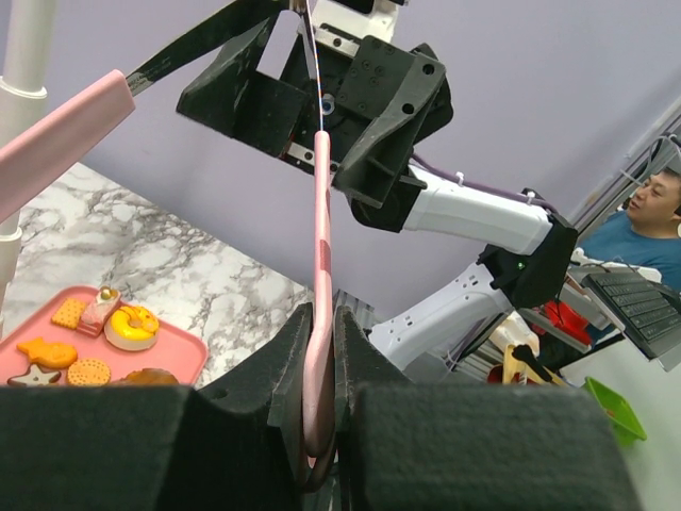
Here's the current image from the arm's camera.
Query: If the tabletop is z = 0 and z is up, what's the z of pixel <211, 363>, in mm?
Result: Its height is 0 mm.
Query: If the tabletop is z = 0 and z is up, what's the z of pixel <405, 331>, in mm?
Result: It's 202 mm up.
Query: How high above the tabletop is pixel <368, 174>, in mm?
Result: Its height is 433 mm.
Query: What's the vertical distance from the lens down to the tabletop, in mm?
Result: It's 517 mm up.
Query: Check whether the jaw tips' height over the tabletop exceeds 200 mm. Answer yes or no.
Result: Yes
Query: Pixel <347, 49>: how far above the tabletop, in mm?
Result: It's 483 mm up.
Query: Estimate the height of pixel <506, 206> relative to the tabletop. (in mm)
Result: Its height is 422 mm.
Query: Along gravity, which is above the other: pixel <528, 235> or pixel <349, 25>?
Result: Pixel <349, 25> is higher.
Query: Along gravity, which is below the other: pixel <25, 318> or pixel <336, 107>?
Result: It's pixel <25, 318>.
